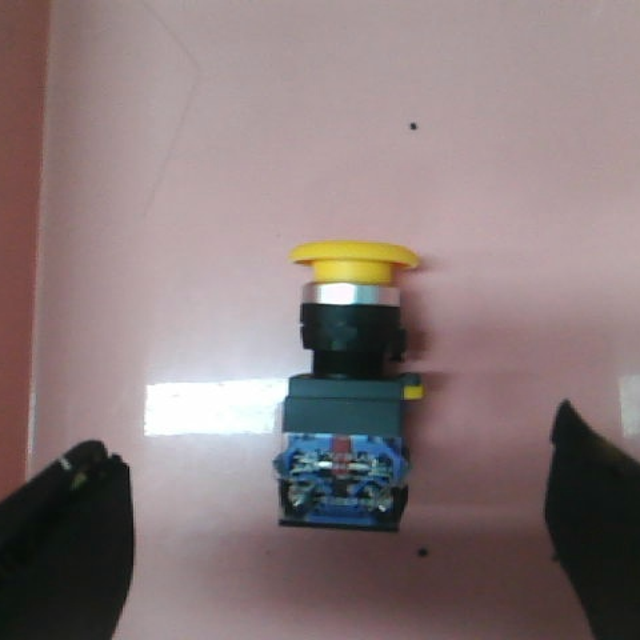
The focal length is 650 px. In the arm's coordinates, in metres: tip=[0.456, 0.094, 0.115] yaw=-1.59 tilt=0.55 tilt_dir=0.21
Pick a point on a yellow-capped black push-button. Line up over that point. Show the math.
Yellow-capped black push-button: pixel (346, 387)
Spot straight below the gripper: (368, 462)
Error right in the picture ≈ -0.005 m
Error up in the picture ≈ 0.020 m
Picture right, in the arm's axes = (cos(yaw), sin(yaw)) = (cos(-1.59), sin(-1.59)) = (-0.019, -1.000)
Picture up, in the arm's axes = (-sin(yaw), cos(yaw)) = (1.000, -0.019)
Move = error right × picture right + error up × picture up = -0.005 × (-0.019, -1.000) + 0.020 × (1.000, -0.019) = (0.020, 0.005) m
Target = tip + move = (0.456, 0.094) + (0.020, 0.005) = (0.476, 0.099) m
Length of the move = √(0.020² + 0.005²) = 0.021 m
Lined up before moving (within 0.02 m)? 0.021 ≥ 0.02, so no
